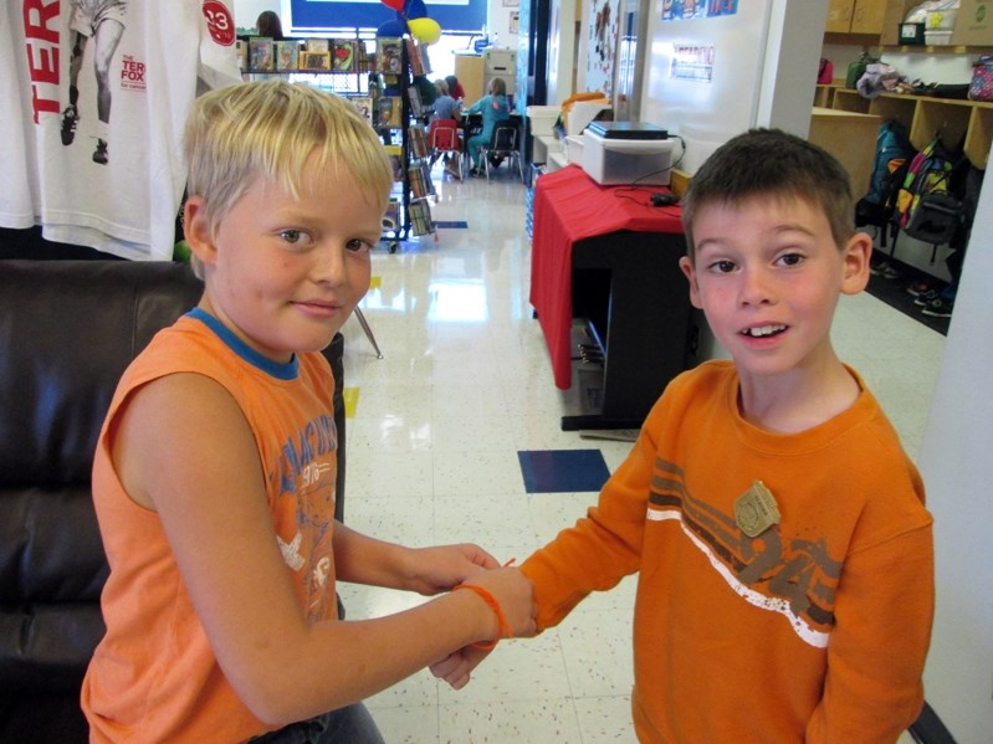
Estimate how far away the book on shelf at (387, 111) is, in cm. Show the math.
Edges: (387, 96), (387, 128)
Physical size ≈ 24.5 cm
Apparent size = 128 - 96 = 32 px
Focal length ≈ 740 px
Distance = focal length · physical size / apparent size = 740 · 24.5 / 32 = 566.6 cm
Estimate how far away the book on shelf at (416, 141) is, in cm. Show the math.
Edges: (416, 124), (418, 158)
Physical size ≈ 26.5 cm
Apparent size = √((418 - 416)² + (158 - 124)²) = 34 px
Distance = focal length · physical size / apparent size = 740 · 26.5 / 34 = 576.8 cm
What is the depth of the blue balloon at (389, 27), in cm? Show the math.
Edges: (376, 30), (407, 29)
Physical size ≈ 22.6 cm
Apparent size = √((407 - 376)² + (30 - 29)²) = 31 px
Distance = focal length · physical size / apparent size = 740 · 22.6 / 31 = 539.5 cm
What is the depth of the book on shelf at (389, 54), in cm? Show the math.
Edges: (389, 37), (389, 75)
Physical size ≈ 27.4 cm
Apparent size = 75 - 37 = 38 px
Distance = focal length · physical size / apparent size = 740 · 27.4 / 38 = 533.6 cm
